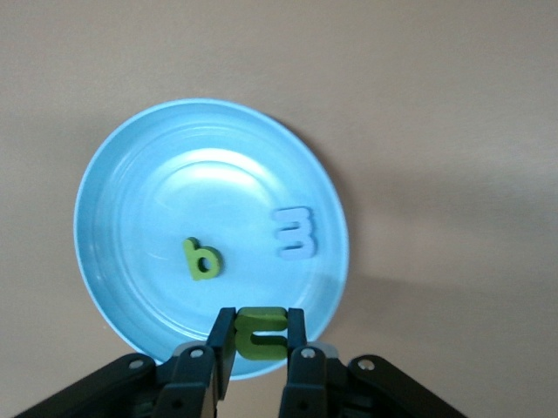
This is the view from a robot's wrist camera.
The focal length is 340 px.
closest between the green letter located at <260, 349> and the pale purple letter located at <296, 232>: the green letter
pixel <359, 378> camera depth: 4.1 inches
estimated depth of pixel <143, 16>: 9.4 inches
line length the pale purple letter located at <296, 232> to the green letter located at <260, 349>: 3.9 inches
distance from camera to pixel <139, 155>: 9.6 inches
